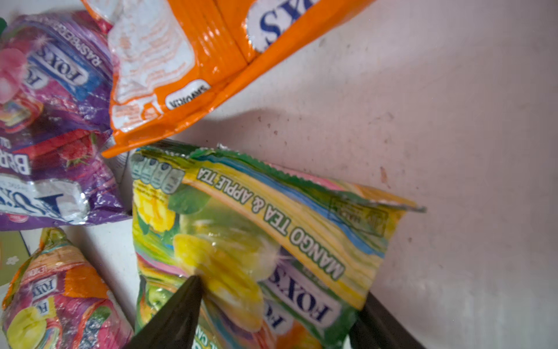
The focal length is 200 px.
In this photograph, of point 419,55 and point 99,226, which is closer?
point 419,55

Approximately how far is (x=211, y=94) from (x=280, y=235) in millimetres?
60

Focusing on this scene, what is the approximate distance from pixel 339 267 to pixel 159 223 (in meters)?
0.079

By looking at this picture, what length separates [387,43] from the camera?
0.079m

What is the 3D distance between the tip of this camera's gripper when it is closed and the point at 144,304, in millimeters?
67

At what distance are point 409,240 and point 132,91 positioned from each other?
0.459 feet

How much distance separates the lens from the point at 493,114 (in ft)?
0.232

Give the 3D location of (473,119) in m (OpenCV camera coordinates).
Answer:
(0.076, -0.019, 0.073)

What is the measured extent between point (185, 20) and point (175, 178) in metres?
0.058

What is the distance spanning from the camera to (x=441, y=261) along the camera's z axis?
0.082 metres

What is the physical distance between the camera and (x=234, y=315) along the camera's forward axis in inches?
3.10

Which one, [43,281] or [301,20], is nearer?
[301,20]

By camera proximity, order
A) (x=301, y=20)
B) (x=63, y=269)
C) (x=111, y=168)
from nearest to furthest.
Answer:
1. (x=301, y=20)
2. (x=111, y=168)
3. (x=63, y=269)

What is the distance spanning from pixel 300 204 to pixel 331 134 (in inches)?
1.45

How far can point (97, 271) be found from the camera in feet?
0.591

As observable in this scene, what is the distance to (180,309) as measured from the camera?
74 millimetres

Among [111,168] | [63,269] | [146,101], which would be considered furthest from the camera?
[63,269]

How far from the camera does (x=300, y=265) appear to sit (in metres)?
0.071

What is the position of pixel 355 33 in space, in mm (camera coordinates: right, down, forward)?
(36, -55, 82)

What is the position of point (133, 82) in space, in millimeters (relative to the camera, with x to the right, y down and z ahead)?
(-62, -39, 90)

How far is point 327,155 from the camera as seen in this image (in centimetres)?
9.3

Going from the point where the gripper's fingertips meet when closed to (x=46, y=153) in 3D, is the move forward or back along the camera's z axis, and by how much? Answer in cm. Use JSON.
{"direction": "forward", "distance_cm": 2.1}

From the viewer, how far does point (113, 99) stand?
9.6 cm

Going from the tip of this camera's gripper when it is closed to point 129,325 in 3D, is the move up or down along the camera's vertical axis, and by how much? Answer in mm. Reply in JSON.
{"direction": "down", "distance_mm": 66}

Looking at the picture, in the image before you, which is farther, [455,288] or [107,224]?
[107,224]

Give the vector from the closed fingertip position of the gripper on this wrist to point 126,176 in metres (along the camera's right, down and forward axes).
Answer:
(-0.108, -0.049, 0.051)

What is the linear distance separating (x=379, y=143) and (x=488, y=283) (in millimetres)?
66
